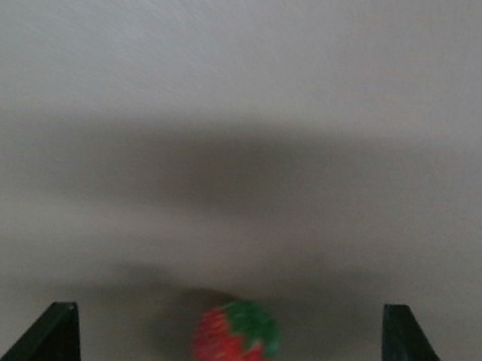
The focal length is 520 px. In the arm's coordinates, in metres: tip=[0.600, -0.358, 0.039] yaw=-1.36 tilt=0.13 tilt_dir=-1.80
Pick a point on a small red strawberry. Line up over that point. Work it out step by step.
Small red strawberry: pixel (235, 344)
Spot straight below the gripper: (226, 256)
Error right in the picture ~ 0.003 m
Error up in the picture ~ -0.026 m
Picture right, in the arm's axes = (cos(yaw), sin(yaw)) = (cos(-1.36), sin(-1.36)) = (0.209, -0.978)
Picture up, in the arm's axes = (-sin(yaw), cos(yaw)) = (0.978, 0.209)
Move = error right * picture right + error up * picture up = 0.003 * (0.209, -0.978) + (-0.026) * (0.978, 0.209) = (-0.025, -0.008) m
New position = tip + move = (0.600, -0.358) + (-0.025, -0.008) = (0.575, -0.366) m
Distance to move = sqrt((-0.025)**2 + (-0.008)**2) = 0.026 m
Lined up before the move (within 0.02 m)? 0.026 >= 0.02, so no
